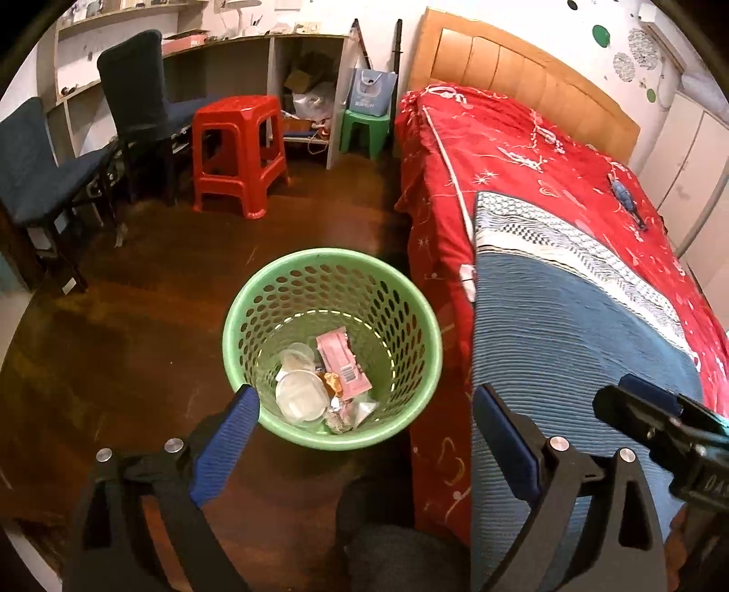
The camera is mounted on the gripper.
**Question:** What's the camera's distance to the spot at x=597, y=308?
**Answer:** 28.2 cm

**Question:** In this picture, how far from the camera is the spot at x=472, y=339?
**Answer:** 28.4 cm

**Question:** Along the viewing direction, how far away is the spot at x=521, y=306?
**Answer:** 28.1 cm

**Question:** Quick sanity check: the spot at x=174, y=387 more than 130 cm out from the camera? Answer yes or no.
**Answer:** no

